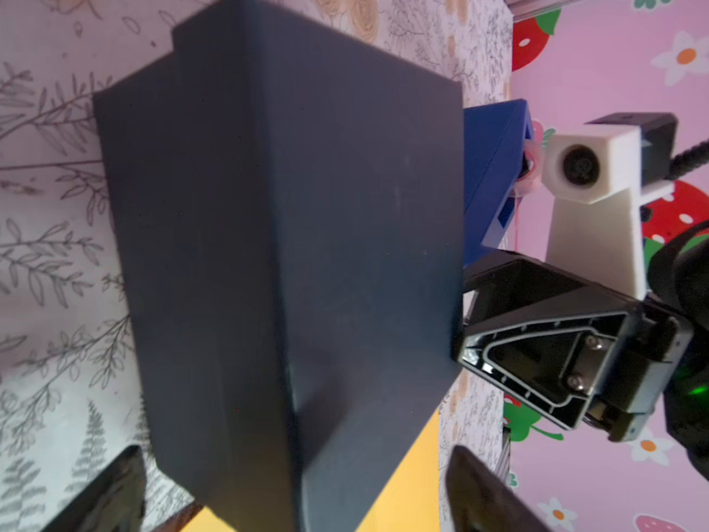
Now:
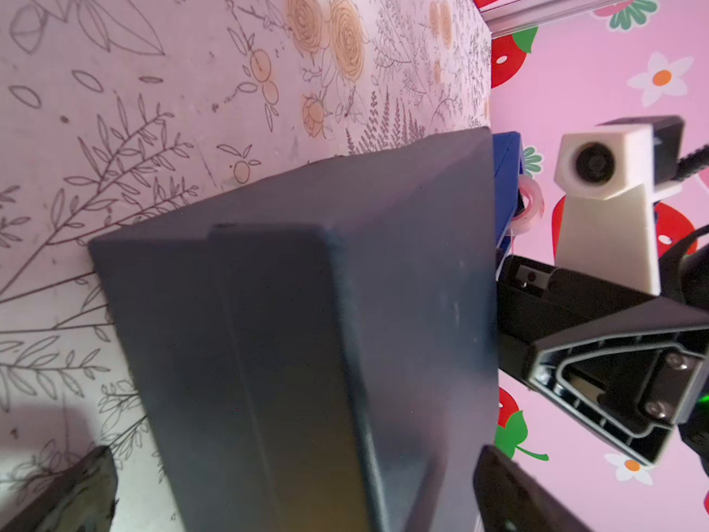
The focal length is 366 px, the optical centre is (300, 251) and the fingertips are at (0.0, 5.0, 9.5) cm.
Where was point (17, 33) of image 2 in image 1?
out of view
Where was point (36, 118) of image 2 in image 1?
[137, 40]
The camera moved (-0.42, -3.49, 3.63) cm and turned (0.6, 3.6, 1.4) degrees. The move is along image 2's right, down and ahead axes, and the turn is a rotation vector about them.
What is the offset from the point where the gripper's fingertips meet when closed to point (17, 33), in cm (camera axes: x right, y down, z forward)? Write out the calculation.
Same point in image 1: out of view, so can't triangulate
Depth: about 7.8 cm
Right of the camera: about -6.1 cm
Down from the camera: about -4.4 cm
Offset = (right, down, depth) - fingertips = (-6.1, -4.4, 7.8) - (0.0, 5.0, 9.5) = (-6.1, -9.4, -1.7) cm
Would the fingertips close on that exact spot? no
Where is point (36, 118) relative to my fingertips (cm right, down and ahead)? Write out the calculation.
Same point in image 1: (137, 40)
Lens distortion: small, but non-square pixels can throw off triangulation
Depth: about 8.2 cm
Right of the camera: about -5.9 cm
Down from the camera: about -2.8 cm
Offset = (right, down, depth) - fingertips = (-5.9, -2.8, 8.2) - (0.0, 5.0, 9.5) = (-5.9, -7.8, -1.3) cm
Would the fingertips close on that exact spot? no
